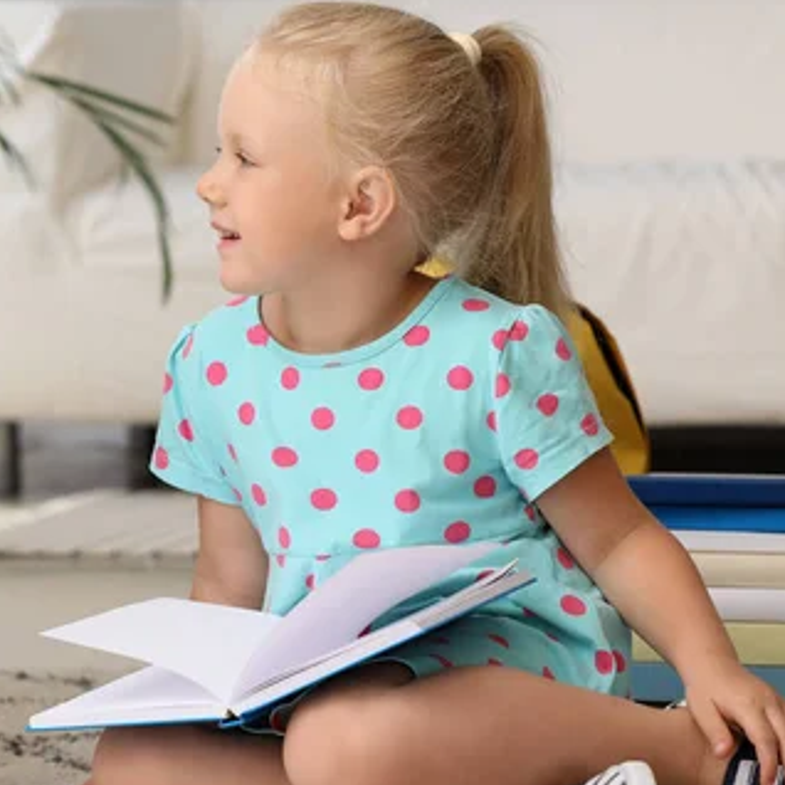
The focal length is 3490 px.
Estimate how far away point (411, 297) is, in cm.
230.6
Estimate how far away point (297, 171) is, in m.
2.253
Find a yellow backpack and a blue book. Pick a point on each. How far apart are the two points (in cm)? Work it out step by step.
Yellow backpack: pixel (606, 383), depth ≈ 274.0 cm
Blue book: pixel (270, 643), depth ≈ 207.9 cm
Offset in the image plane ≈ 31.1 cm
Depth offset = 274.0 - 207.9 = 66.1 cm
Distance = √(offset in the image plane² + depth offset²) = √(31.1² + 66.1²) = 73.1 cm
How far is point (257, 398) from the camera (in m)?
2.303
